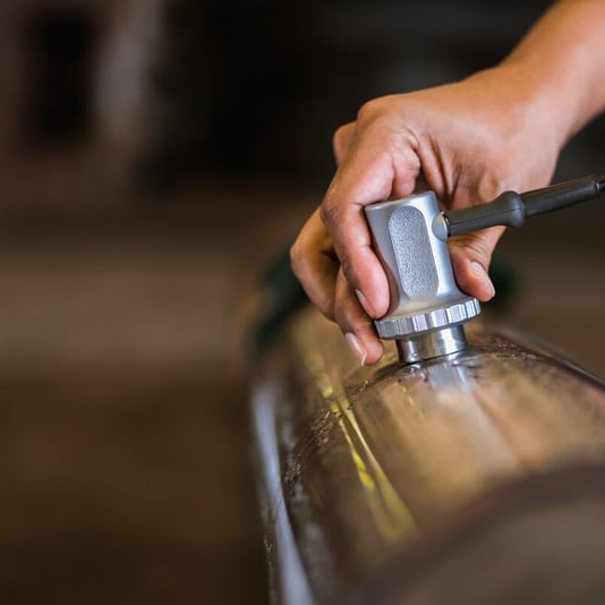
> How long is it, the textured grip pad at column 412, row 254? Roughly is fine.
36 mm
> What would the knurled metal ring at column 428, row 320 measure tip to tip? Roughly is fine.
41 mm
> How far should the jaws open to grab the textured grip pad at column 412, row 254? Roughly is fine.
14 mm
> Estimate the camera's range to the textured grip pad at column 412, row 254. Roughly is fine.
584 mm
